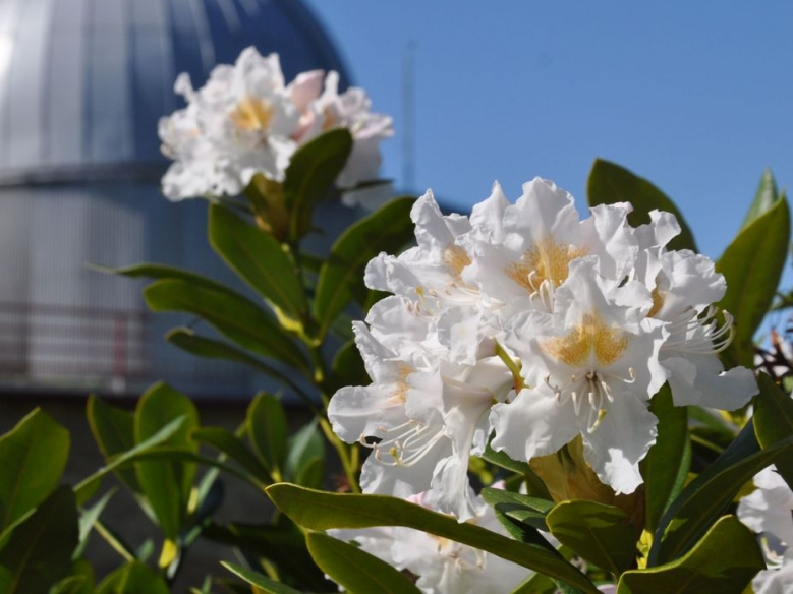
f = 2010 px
Give your best guess for how wide the flower cluster at x=531, y=344 is.
roughly 16.1 centimetres
Distance of the flower cluster at x=531, y=344 from the lens?
roughly 79.2 centimetres
